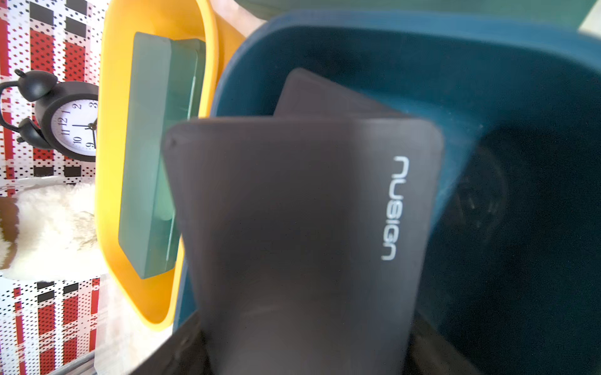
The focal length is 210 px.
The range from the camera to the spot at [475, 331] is 4 inches.
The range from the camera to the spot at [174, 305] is 6 inches.
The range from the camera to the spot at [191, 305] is 6 inches.
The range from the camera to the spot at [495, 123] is 4 inches.
